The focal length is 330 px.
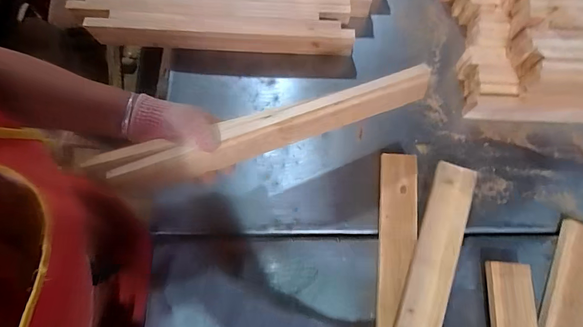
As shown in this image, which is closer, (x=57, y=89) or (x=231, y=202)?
(x=57, y=89)

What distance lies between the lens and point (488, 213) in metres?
0.592

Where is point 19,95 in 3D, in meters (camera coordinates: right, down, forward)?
(-0.325, -0.082, 0.399)

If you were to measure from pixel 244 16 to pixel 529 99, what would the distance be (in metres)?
0.541

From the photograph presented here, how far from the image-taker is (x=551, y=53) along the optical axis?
21.32 inches

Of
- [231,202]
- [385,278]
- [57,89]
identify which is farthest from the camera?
[231,202]

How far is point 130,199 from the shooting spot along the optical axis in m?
0.496

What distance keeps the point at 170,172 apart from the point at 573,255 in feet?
2.168

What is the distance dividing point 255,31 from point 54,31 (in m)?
1.013

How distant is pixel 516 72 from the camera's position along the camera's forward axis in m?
0.603

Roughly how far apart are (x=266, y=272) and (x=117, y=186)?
267 mm

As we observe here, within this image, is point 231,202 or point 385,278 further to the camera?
point 231,202

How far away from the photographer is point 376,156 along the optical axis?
610 mm

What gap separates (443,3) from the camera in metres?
0.719

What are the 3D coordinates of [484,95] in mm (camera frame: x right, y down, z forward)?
(345, -121, 596)

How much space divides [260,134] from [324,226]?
0.702 ft

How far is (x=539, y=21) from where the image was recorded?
567 millimetres

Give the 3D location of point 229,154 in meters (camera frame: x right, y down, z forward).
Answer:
(-0.090, -0.013, 0.487)

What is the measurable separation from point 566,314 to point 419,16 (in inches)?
23.84

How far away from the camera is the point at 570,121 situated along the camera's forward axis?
2.073 ft

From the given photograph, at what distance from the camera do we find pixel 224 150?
47.9 cm

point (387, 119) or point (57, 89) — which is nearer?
point (57, 89)

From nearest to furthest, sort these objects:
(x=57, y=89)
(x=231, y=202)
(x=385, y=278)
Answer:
(x=57, y=89)
(x=385, y=278)
(x=231, y=202)
